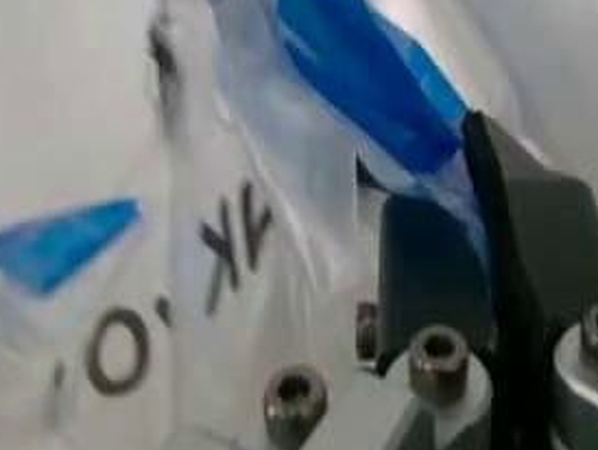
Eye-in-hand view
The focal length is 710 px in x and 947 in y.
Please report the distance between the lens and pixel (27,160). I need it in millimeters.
597 mm
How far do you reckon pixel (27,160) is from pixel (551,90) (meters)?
0.412 m
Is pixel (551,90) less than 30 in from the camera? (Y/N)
Y
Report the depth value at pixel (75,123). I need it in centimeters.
56.5 cm
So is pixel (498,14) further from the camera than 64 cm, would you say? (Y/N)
N
